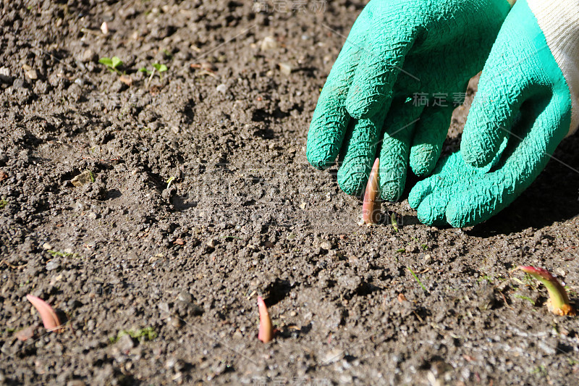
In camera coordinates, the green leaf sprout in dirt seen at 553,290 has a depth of 397 millimetres.
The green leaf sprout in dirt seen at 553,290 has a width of 13 millimetres.
